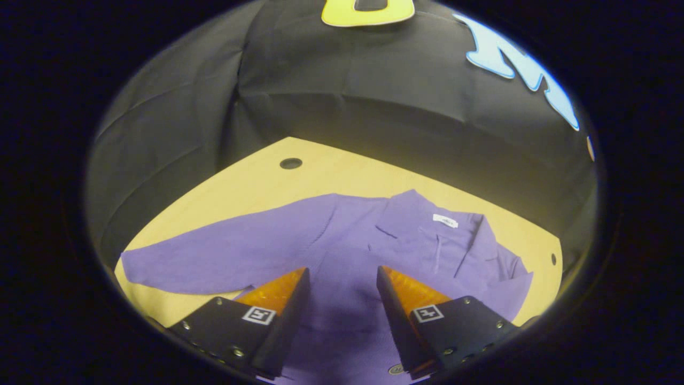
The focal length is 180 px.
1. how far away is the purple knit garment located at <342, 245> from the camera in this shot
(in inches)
8.4 in.
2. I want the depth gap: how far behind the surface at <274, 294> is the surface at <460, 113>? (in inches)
6.1 in.
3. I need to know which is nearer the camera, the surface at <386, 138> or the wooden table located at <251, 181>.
The wooden table located at <251, 181>.
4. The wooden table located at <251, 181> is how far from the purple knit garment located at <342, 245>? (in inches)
9.5 in.
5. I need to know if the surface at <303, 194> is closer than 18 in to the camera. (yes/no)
Yes.
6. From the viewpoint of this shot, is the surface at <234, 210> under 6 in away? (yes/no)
No.
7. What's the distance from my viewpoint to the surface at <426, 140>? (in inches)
12.9 in.
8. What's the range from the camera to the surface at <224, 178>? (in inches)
12.7 in.
